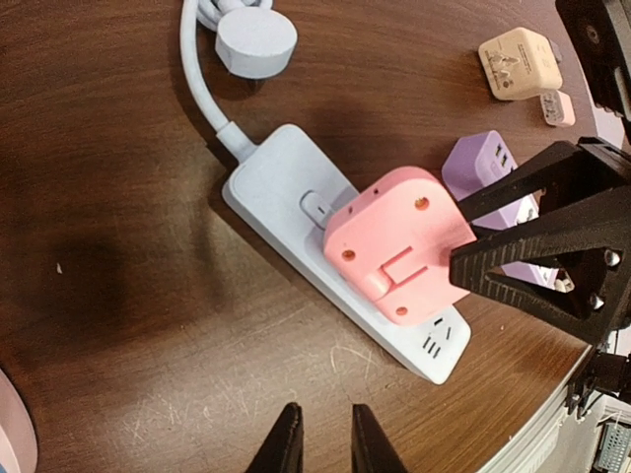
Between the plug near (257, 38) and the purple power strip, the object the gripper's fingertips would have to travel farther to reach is the purple power strip.
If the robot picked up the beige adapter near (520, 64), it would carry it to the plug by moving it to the left in the frame.
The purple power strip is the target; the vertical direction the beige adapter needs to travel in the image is down.
